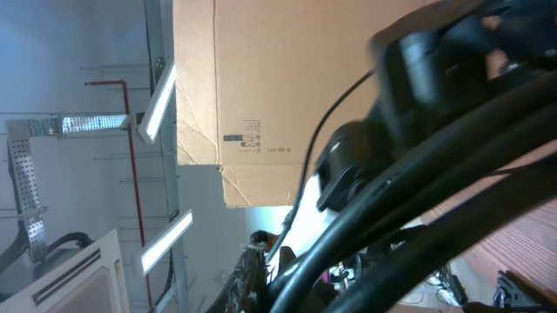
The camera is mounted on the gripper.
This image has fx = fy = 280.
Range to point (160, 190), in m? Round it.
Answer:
3.50 meters
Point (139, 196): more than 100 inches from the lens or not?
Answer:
yes
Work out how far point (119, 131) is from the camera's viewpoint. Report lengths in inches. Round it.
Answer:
132 inches
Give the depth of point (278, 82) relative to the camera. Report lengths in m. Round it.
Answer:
0.94 meters
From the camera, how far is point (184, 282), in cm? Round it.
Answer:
379 centimeters
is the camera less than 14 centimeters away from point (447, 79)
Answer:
no
